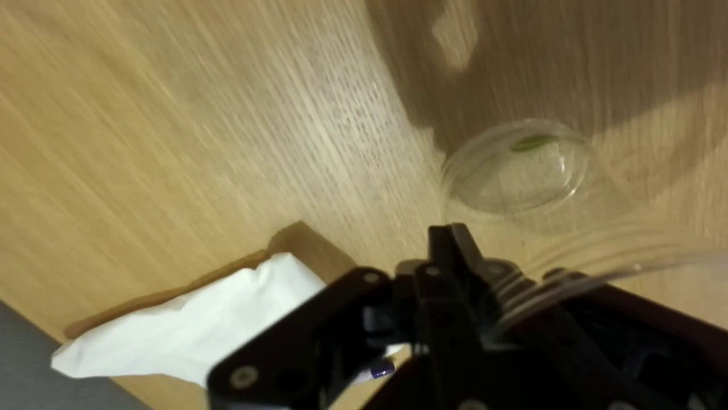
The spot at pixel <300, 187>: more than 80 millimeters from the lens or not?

yes

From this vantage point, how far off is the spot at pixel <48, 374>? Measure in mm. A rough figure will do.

386 millimeters

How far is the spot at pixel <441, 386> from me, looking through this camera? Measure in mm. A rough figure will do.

74 millimeters

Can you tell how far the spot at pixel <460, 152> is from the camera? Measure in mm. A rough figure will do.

175 millimeters

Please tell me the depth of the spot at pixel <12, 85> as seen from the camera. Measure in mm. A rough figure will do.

186 millimeters

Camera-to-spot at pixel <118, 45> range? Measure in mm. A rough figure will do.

168 millimeters

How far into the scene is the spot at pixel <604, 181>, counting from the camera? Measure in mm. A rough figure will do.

174 millimeters

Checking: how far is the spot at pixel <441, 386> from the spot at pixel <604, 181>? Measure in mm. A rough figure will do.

139 millimeters

